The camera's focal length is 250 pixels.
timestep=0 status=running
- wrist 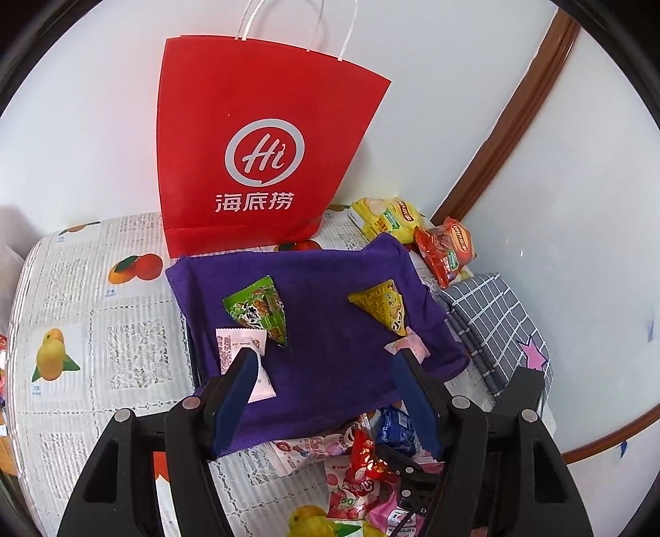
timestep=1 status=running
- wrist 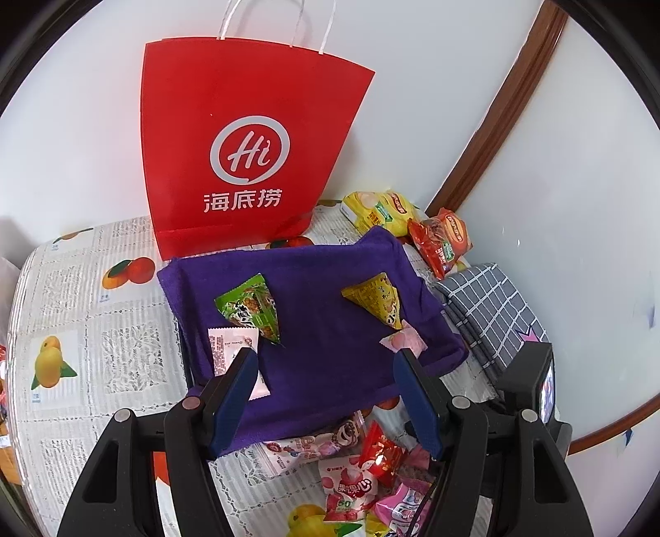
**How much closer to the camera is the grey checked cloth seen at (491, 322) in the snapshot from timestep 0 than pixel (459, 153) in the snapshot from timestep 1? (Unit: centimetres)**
13.6 cm

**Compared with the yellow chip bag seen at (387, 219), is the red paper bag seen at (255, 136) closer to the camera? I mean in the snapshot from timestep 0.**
yes

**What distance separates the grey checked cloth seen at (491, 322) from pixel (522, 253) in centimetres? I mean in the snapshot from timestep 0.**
27.8 cm

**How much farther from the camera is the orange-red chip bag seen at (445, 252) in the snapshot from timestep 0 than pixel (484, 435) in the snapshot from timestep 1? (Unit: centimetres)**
38.8 cm

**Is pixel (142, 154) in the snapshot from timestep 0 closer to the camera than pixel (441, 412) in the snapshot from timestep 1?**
no

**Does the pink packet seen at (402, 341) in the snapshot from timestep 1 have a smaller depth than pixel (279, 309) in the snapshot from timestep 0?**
no

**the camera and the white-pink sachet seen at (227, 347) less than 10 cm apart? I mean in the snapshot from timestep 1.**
no

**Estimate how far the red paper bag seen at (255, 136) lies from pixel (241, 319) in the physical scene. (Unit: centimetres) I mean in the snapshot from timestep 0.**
18.6 cm

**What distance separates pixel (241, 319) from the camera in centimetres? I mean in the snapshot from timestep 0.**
25.4 cm

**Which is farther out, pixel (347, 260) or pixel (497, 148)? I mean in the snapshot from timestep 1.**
pixel (497, 148)

